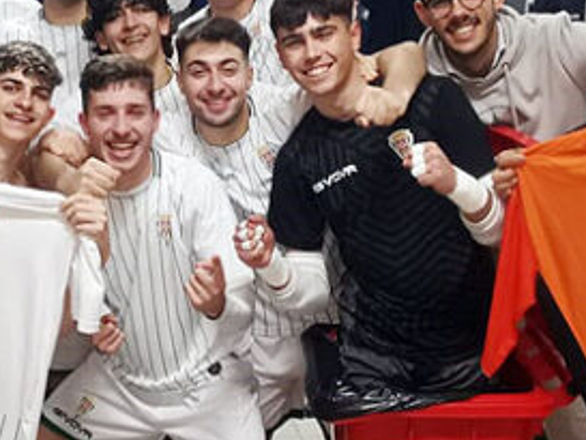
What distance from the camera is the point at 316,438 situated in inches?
165

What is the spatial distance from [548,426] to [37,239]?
4.89 feet

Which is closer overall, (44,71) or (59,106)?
(44,71)

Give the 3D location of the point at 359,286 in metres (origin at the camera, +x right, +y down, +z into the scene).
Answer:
(0.16, 0.16, 2.58)

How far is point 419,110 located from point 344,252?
1.26 ft

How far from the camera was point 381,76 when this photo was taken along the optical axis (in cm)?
263

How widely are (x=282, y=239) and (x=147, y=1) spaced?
2.64 ft

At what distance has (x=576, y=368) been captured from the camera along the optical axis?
2.51 metres

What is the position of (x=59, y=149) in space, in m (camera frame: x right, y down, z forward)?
(-0.57, -0.17, 2.50)

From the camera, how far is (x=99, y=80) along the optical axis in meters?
2.43

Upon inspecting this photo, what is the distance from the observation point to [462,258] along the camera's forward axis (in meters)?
2.50

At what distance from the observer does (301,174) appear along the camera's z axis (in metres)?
2.52

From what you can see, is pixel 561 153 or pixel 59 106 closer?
pixel 561 153

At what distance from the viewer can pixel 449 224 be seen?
248 cm

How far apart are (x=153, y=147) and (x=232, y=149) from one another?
236 mm

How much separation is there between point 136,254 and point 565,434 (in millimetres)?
1260

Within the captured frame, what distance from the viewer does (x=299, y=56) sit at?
8.07 ft

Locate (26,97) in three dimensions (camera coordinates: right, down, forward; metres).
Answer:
(-0.62, -0.28, 2.36)

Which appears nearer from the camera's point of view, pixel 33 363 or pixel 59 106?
pixel 33 363

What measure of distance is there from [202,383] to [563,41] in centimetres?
128

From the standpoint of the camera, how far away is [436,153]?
87.5 inches
